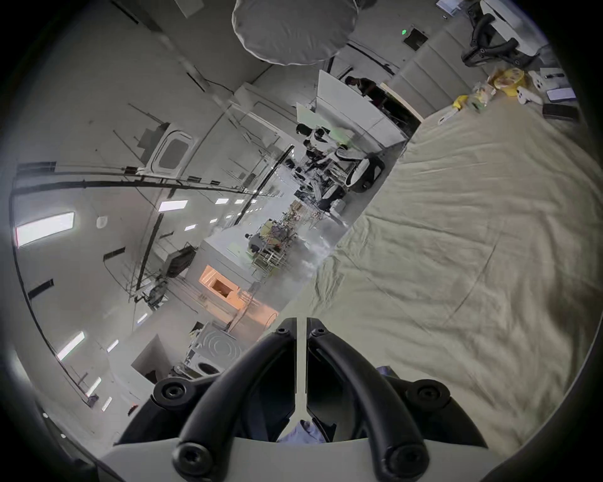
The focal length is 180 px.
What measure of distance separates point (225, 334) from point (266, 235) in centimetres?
455.5

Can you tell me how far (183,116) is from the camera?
10.655 ft

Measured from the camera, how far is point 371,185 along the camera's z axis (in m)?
2.63

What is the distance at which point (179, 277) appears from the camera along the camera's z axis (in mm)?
6405

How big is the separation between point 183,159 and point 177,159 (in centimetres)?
18.6

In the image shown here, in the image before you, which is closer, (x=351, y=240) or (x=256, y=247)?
(x=351, y=240)

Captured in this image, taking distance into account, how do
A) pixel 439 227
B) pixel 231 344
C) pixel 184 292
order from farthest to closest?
pixel 184 292 > pixel 231 344 > pixel 439 227

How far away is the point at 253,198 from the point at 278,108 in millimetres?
3709

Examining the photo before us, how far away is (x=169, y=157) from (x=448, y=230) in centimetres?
385.2

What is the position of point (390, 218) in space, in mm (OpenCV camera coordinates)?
(350, -90, 648)

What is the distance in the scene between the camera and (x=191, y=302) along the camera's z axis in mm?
6176

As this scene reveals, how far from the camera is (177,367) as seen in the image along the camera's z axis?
434.4 centimetres

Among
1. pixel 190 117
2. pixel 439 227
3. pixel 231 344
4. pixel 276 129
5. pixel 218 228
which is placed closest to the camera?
pixel 439 227

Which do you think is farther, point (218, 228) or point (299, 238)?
point (218, 228)

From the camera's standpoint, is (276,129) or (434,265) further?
(276,129)

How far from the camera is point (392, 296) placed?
15.88 inches

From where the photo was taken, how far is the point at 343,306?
566 mm

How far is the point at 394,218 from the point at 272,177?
23.673 feet

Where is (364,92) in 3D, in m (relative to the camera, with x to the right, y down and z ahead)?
(1.373, -3.283, 2.880)

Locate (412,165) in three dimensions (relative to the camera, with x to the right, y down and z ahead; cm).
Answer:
(53.6, -36.8, 71.0)

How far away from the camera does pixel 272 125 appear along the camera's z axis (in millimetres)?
5180

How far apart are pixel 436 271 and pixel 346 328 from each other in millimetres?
293

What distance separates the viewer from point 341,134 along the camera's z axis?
10.631 feet
